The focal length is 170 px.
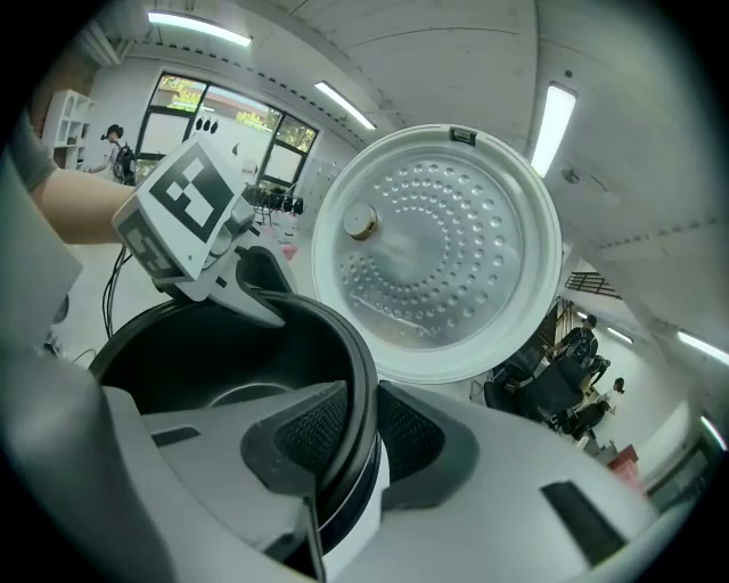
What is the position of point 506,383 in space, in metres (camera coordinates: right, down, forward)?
(1.447, 0.893, 1.348)

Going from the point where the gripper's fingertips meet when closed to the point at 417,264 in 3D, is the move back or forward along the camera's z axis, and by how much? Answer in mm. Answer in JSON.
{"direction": "forward", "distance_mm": 54}

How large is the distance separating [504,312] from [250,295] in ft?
0.751

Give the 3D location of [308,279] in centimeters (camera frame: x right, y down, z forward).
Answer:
(-83.0, -24.3, 240.3)

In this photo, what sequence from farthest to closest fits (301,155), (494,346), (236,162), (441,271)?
(301,155)
(236,162)
(441,271)
(494,346)

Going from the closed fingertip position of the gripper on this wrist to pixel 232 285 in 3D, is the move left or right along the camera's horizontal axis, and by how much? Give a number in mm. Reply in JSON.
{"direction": "left", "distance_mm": 120}

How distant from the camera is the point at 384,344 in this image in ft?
0.601

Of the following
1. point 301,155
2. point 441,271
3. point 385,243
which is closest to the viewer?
point 441,271

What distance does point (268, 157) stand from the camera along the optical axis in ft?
8.938

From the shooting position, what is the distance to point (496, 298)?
0.393ft

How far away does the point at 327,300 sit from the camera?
0.222m

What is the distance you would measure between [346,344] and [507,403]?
1.930 meters

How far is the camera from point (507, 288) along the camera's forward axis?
11.3 cm

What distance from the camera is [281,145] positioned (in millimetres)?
2720

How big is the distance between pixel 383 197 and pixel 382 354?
0.569ft

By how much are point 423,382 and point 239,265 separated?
21.4 cm

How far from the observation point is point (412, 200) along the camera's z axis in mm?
155

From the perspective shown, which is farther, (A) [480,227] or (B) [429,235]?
(B) [429,235]

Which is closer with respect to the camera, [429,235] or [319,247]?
[429,235]

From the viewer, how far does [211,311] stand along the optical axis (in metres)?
0.143

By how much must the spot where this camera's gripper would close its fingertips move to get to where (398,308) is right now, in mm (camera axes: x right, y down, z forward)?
(41, -41, 70)

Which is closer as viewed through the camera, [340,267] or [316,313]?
[316,313]

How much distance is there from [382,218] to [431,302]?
0.341 feet

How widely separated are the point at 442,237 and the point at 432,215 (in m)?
0.023

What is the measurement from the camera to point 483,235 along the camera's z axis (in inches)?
4.86

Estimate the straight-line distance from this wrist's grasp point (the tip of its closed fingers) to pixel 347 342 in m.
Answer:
0.027

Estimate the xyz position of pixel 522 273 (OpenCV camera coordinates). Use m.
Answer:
(0.121, -0.017, 0.104)
